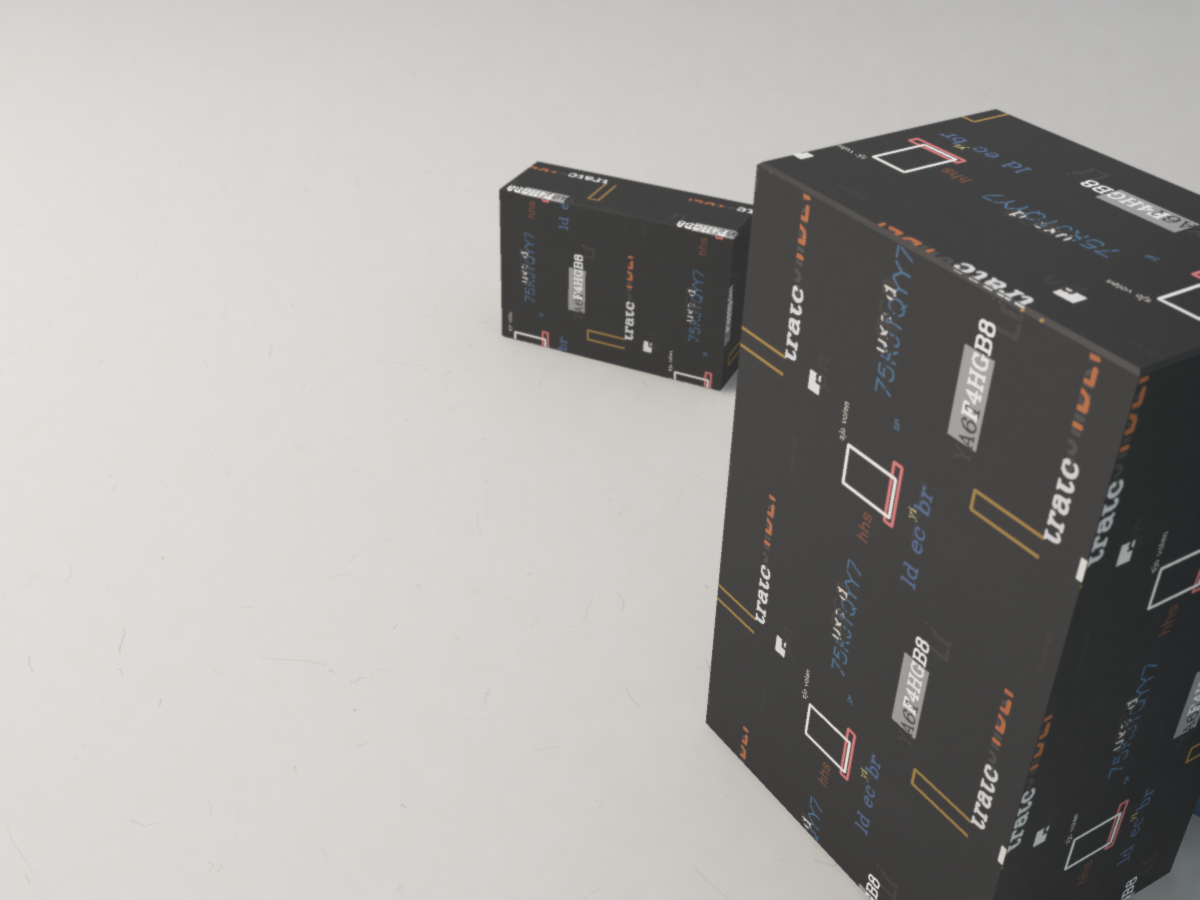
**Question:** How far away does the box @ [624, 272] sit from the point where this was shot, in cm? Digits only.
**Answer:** 49.7

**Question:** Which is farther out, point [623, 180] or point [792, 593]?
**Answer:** point [623, 180]

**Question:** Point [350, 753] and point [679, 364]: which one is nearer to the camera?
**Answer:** point [350, 753]

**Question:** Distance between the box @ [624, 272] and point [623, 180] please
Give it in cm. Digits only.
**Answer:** 3.8

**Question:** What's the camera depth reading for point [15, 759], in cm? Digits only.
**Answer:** 34.7

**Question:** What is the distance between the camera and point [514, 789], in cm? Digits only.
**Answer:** 34.3

